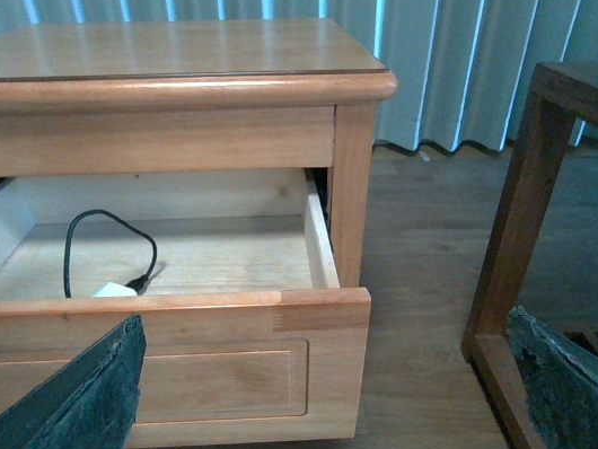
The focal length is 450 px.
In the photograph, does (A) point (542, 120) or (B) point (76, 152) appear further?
(A) point (542, 120)

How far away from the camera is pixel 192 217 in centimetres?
55.1

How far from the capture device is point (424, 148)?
5.066 ft

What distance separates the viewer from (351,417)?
1.096 ft

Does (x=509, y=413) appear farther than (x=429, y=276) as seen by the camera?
No

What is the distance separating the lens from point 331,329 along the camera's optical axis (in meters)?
0.288

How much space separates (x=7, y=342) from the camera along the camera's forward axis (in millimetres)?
273

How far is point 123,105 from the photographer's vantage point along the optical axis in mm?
375

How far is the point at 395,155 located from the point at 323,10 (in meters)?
0.505

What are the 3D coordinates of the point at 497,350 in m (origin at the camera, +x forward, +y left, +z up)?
(0.698, -0.305, -0.194)

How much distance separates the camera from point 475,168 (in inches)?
55.22

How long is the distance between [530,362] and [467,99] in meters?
1.514

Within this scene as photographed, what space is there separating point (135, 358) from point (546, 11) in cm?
157.4

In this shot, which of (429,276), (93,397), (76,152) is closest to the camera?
(93,397)

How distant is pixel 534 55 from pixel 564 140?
1.019m

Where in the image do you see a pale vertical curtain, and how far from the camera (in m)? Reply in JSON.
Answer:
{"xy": [453, 28], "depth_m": 1.330}

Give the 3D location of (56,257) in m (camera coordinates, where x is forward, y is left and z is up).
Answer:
(0.486, 0.268, -0.037)

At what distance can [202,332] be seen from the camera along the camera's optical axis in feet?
0.918
